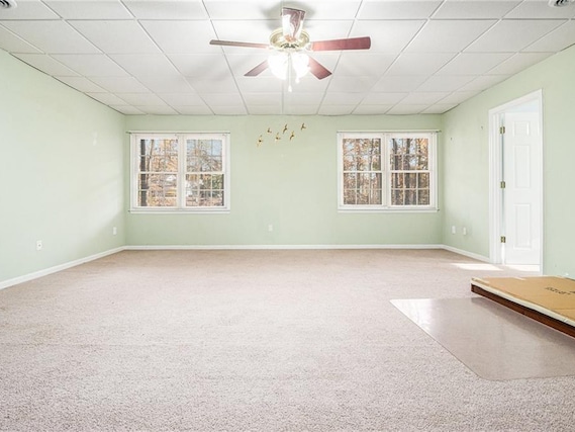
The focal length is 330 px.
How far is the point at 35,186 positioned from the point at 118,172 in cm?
219

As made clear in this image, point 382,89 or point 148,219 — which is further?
point 148,219

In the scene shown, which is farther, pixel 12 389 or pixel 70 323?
pixel 70 323

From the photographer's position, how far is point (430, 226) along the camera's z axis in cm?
653

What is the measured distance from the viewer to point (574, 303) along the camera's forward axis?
2.47m

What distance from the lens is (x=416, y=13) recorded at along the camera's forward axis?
9.66 ft

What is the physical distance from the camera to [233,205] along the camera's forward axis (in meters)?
6.42

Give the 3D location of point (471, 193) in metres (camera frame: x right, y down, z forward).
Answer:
(3.05, -0.37, 5.60)

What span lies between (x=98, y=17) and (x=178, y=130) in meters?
3.49

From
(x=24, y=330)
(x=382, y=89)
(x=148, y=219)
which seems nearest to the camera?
(x=24, y=330)

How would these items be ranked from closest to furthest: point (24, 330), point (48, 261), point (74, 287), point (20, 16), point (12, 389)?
point (12, 389) → point (24, 330) → point (20, 16) → point (74, 287) → point (48, 261)

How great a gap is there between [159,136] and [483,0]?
5520 mm

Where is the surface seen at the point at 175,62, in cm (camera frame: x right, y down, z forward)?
(-133, -182, 389)

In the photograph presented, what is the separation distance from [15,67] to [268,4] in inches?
120

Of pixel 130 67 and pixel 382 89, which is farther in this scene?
pixel 382 89

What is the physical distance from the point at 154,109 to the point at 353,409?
6.00m

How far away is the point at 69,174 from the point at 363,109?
4.90m

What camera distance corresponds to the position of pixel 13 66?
363 centimetres

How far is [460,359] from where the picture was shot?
1859 mm

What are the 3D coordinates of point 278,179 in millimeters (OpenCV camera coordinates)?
(-183, -709, 6439)

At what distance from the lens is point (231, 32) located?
3.21 m

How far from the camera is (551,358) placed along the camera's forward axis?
187cm

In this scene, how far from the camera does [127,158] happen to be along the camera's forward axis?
20.7 ft
